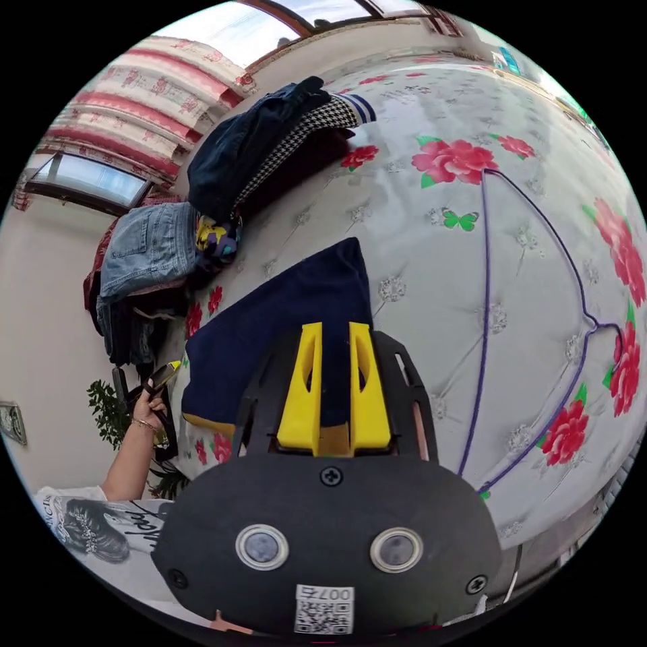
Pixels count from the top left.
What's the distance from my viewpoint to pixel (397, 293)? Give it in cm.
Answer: Roughly 23.3cm.
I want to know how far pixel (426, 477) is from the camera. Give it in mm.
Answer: Estimated at 41mm.
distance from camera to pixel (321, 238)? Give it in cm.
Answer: 31.8cm.
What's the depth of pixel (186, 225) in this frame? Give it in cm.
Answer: About 45.3cm.
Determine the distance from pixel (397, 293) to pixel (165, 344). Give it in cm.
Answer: They're about 109.4cm apart.
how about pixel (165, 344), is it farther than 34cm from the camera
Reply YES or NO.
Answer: YES
